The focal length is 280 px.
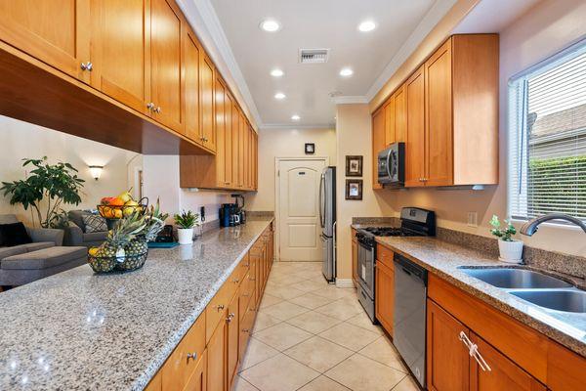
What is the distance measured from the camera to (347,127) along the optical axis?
412cm

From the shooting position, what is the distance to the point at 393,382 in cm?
201

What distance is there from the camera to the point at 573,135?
1.53m

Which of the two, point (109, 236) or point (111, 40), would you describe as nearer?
point (111, 40)

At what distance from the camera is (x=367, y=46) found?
2695 millimetres

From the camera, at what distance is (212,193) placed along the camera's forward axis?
371 centimetres

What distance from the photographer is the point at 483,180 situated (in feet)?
6.64

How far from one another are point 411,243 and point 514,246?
2.53ft

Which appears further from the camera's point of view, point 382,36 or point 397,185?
point 397,185

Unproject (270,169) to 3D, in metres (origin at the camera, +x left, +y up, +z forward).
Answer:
(0.46, 0.52, 5.64)

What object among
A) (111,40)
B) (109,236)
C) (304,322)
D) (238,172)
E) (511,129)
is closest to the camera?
(111,40)

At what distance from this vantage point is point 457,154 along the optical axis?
2.03m

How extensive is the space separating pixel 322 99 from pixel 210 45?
2.10 meters

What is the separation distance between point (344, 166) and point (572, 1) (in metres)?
2.77

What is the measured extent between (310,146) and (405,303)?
3.95m

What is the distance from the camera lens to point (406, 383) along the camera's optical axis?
6.55 ft

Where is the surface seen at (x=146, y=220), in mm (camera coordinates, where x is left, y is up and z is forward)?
(767, -130, 1470)

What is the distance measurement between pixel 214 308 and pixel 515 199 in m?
2.02

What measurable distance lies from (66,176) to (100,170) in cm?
47

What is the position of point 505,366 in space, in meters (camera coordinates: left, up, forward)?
(-0.85, -0.68, 1.13)

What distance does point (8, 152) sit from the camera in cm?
401

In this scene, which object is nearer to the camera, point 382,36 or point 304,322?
point 382,36

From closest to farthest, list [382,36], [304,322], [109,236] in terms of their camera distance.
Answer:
[109,236] < [382,36] < [304,322]
